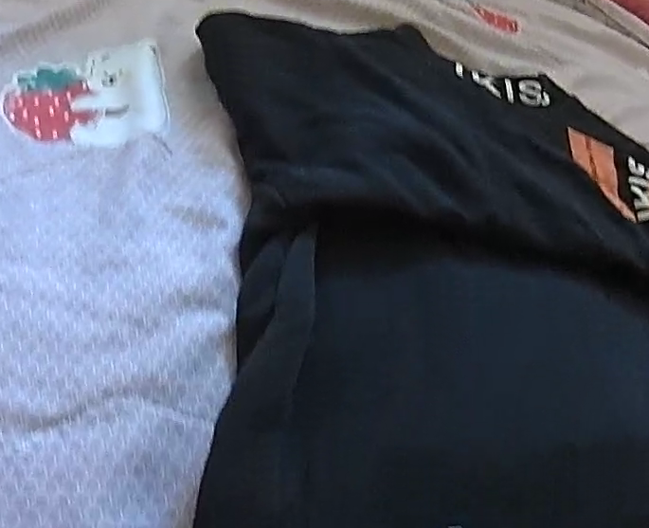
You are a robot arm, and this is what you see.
Please tell me the depth of the spot at [29, 328] as seen from the camera. 17.2 cm
distance from camera to the spot at [134, 393]? 16.9 cm
Estimate the distance between the camera and the spot at [403, 34]. 38.2 cm
Can you tell how far the spot at [151, 245] is from the camera? 21.5 cm
What's the range from the camera to the spot at [17, 466]? 14.0 cm
